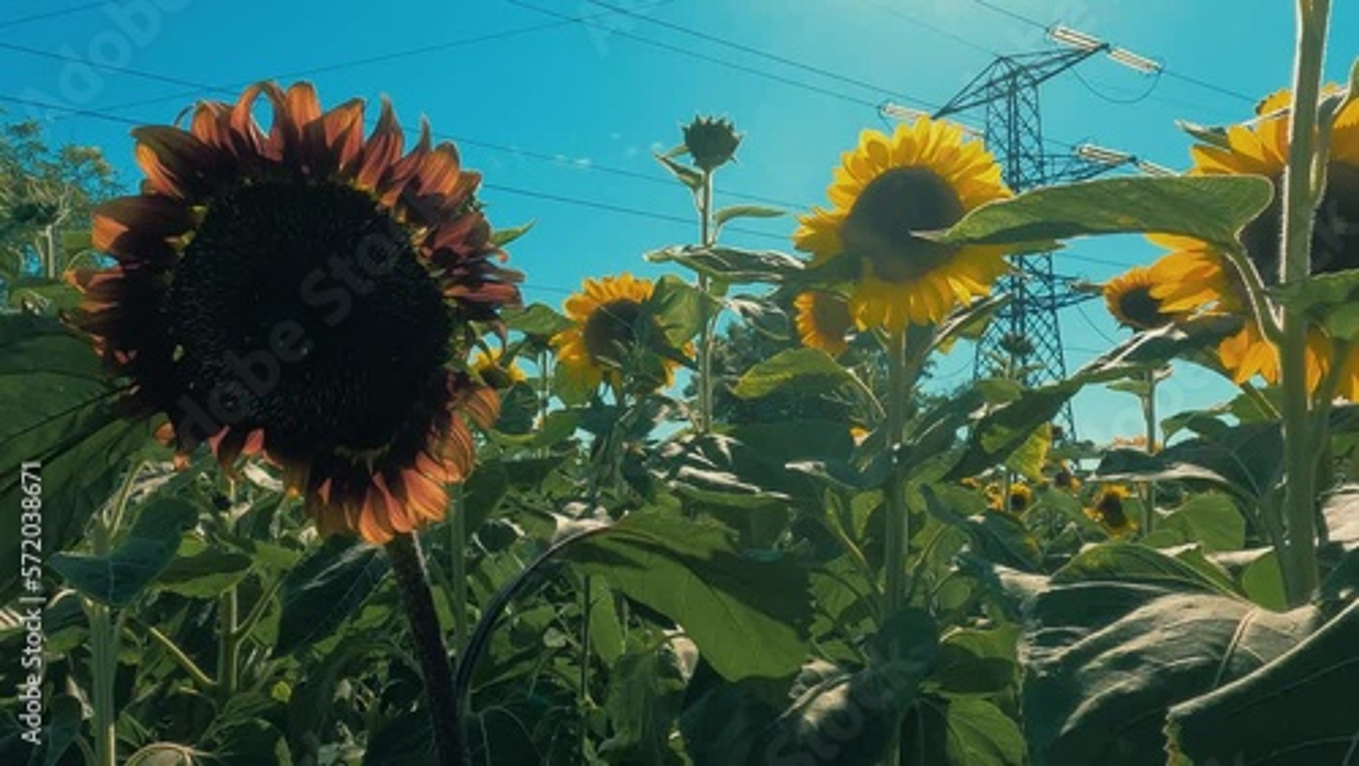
the green leaf @ (1121,210) camera distance:
1.15 meters.
depth at pixel (1066,205):
1.13 meters.
measured depth of pixel (142,264):
1.32 meters.
depth to pixel (403,441):
1.33 meters.
true distance pixel (142,264) to the green leaf @ (1121,210):
0.59 meters.
sensor-to-pixel (479,397) distance:
1.34 meters.
